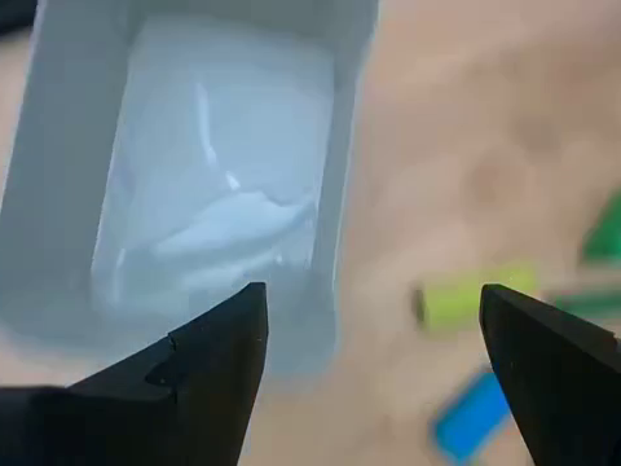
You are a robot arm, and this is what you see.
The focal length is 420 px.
Tell me the gap between the fingertips and the blue block at (476, 413). I need it in cm. Leave out the unit. 18.8
